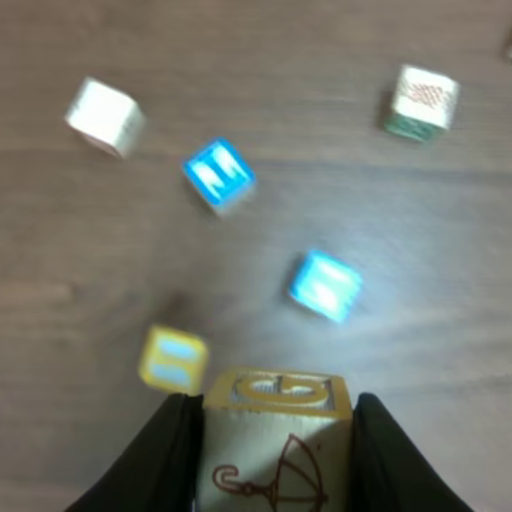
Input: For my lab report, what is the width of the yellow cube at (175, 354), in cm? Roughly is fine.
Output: It's about 4 centimetres across.
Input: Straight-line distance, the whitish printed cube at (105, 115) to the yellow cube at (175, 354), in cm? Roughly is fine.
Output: Around 15 centimetres, point to point.
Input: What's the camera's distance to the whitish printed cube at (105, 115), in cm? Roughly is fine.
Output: Maybe 27 centimetres.
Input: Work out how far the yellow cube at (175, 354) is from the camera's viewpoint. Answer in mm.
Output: Looks like 258 millimetres.
